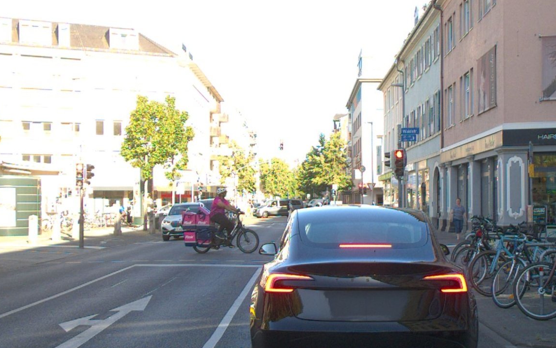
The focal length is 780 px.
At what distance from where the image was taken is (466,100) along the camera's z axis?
34.0 meters

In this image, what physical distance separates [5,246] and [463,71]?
19966 mm

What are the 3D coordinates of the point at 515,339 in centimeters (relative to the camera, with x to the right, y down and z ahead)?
(263, 175, 848)

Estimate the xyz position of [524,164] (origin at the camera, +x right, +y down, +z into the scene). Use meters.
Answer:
(8.50, -0.33, 26.58)

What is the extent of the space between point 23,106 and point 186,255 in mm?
62413

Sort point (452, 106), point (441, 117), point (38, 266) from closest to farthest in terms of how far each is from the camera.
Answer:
point (38, 266) < point (452, 106) < point (441, 117)

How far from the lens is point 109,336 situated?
8929mm

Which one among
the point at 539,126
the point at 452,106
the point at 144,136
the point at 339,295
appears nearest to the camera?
the point at 339,295

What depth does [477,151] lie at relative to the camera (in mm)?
31103

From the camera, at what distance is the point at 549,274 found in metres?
9.87

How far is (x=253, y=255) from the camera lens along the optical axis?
867 inches

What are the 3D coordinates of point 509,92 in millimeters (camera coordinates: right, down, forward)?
(8070, -2717, 26967)

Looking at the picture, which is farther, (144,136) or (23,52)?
(23,52)

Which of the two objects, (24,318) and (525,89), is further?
(525,89)

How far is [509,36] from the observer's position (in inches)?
1063

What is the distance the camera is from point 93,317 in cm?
1065

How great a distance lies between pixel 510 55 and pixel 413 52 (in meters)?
23.2

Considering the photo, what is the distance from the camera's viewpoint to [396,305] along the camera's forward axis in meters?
5.66

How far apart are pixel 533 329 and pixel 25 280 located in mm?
11499

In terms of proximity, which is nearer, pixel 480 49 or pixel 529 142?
pixel 529 142

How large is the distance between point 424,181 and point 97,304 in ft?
117

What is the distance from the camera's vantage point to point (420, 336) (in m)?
5.59

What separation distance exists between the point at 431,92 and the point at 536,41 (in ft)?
53.7
